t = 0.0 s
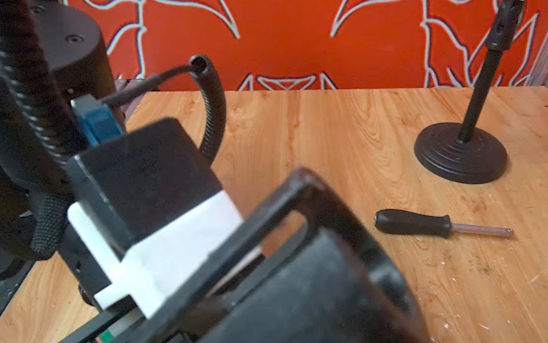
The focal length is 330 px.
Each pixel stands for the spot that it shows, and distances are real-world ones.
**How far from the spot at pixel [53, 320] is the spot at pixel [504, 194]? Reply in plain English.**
Estimated: 479 millimeters.

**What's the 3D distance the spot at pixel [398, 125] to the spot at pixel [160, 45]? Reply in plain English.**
Approximately 427 millimeters.

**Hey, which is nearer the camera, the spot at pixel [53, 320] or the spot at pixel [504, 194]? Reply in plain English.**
The spot at pixel [53, 320].

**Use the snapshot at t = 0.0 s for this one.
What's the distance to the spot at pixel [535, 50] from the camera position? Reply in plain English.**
The depth is 595 millimeters.

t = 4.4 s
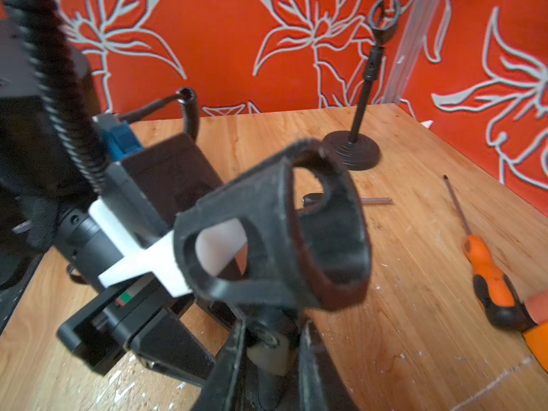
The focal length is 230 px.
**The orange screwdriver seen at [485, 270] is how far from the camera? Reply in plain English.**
260 millimeters or so.

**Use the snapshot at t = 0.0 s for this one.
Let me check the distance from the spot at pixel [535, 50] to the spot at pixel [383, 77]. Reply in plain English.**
Somewhere around 279 millimeters.

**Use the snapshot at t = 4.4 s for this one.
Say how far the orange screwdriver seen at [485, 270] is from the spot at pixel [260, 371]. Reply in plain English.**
309 millimeters

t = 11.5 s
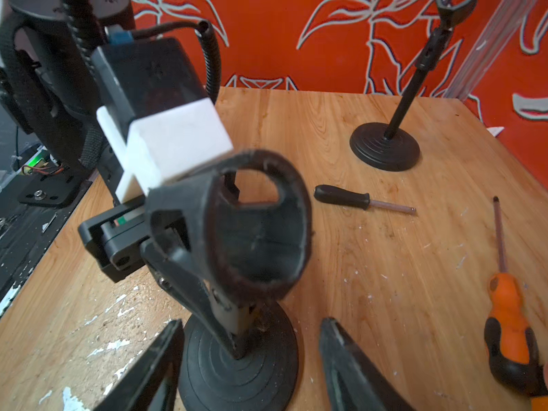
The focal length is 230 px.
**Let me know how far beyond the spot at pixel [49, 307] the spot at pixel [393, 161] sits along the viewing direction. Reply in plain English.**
Estimated 176 millimeters.

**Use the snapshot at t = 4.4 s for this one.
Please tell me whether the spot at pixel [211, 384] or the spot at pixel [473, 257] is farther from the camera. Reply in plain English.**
The spot at pixel [473, 257] is further away.

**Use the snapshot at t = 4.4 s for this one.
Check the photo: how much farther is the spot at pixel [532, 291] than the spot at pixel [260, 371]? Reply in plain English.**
The spot at pixel [532, 291] is 206 millimeters farther back.

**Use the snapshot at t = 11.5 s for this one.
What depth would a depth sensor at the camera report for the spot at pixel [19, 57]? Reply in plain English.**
110 millimeters.

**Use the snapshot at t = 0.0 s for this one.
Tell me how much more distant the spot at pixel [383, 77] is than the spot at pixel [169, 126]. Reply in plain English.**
by 535 millimeters

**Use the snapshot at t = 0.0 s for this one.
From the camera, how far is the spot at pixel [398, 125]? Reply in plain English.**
The spot at pixel [398, 125] sits about 502 millimeters away.

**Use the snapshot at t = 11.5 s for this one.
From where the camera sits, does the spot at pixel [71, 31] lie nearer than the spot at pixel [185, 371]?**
Yes.

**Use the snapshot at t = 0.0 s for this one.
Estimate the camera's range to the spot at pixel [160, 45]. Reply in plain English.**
The spot at pixel [160, 45] sits about 627 millimeters away.

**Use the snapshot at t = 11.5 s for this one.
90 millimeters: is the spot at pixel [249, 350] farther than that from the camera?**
Yes.

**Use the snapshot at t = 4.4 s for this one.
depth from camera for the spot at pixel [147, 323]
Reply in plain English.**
Roughly 117 millimeters.

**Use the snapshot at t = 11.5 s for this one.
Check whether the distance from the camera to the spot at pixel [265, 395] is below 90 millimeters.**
No.

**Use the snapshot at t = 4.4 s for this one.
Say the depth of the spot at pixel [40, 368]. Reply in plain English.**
That's 208 millimeters.

